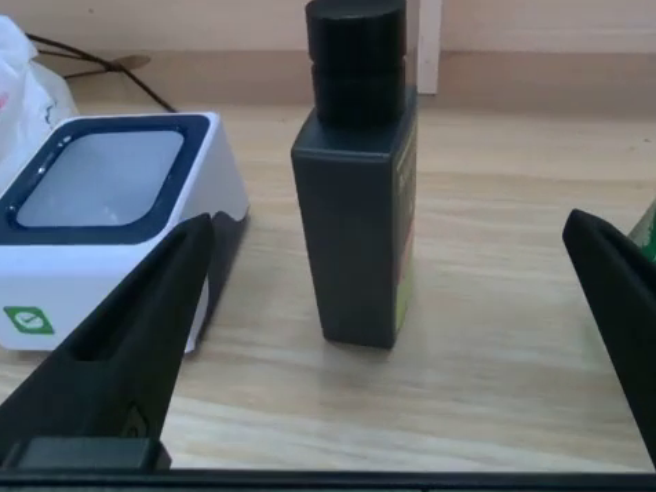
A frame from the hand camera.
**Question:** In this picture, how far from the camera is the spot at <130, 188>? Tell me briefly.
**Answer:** The spot at <130, 188> has a depth from the camera of 21.7 cm.

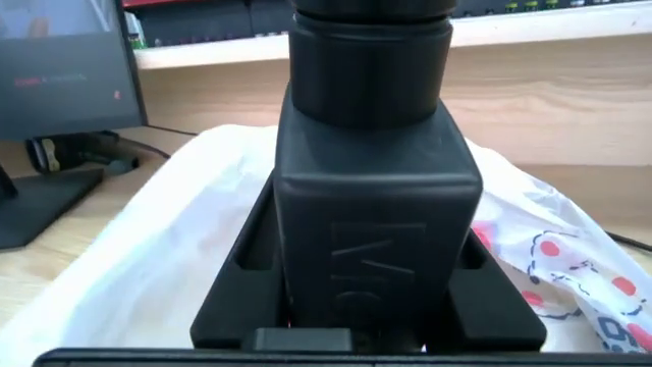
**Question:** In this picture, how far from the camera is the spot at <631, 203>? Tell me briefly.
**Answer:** The spot at <631, 203> has a depth from the camera of 32.8 cm.

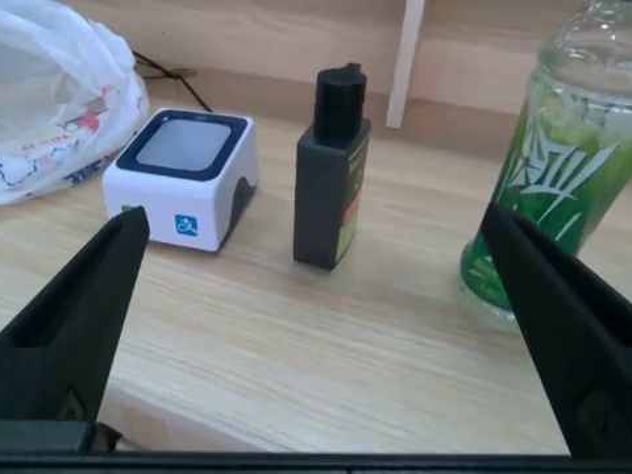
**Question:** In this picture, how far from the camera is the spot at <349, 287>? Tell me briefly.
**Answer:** The spot at <349, 287> has a depth from the camera of 32.5 cm.

